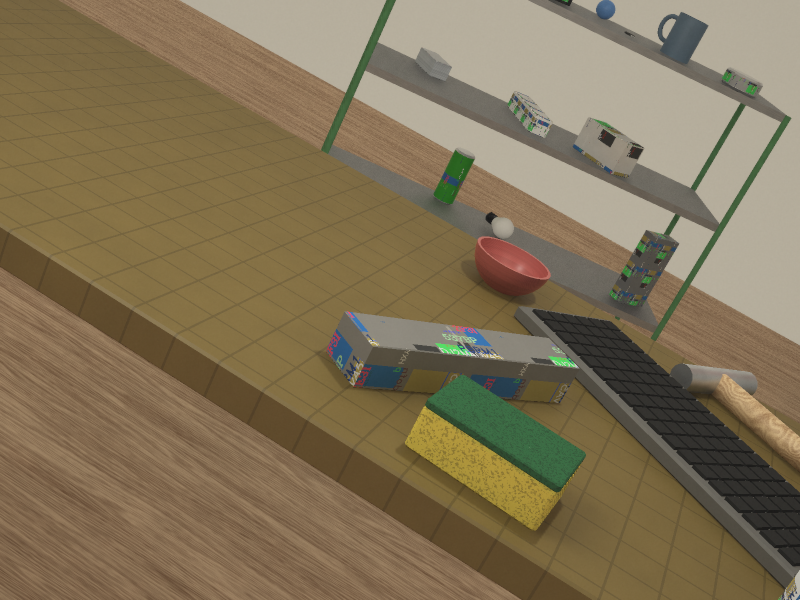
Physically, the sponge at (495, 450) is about 0.105 metres in length.
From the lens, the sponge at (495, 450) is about 0.691 metres away.
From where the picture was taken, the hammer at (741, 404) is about 1.036 metres away.
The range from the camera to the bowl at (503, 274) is 1.041 metres.
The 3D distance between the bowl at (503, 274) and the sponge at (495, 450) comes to 0.373 metres.
